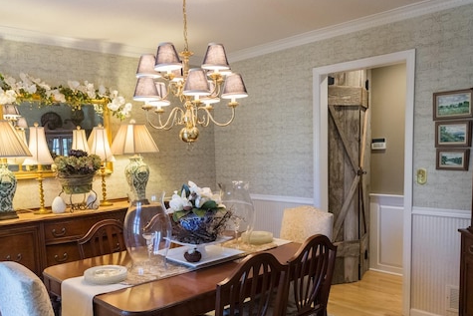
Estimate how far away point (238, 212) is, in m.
2.584
